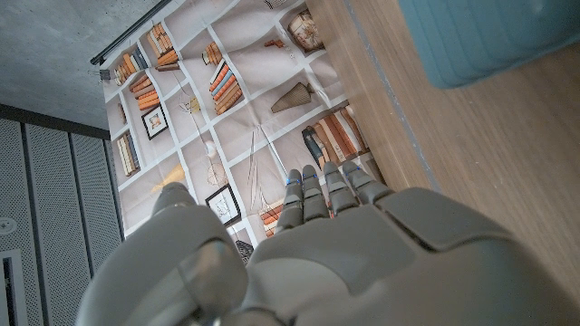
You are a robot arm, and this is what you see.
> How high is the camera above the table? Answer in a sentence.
The camera is 0.126 m above the table.
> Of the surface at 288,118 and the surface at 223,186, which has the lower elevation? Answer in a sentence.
Of the surface at 288,118 and the surface at 223,186, the surface at 288,118 is lower.
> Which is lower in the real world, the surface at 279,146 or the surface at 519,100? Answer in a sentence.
The one that's lower is the surface at 519,100.
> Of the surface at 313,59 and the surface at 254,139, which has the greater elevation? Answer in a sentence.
Of the surface at 313,59 and the surface at 254,139, the surface at 254,139 is higher.
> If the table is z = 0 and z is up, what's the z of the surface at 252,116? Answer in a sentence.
Measured up from the table, the surface at 252,116 is at 0.274 m.
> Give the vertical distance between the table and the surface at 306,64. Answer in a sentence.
The surface at 306,64 is 0.065 m above the table.
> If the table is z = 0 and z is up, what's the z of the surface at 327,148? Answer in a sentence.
The surface at 327,148 is 0.100 m above the table.
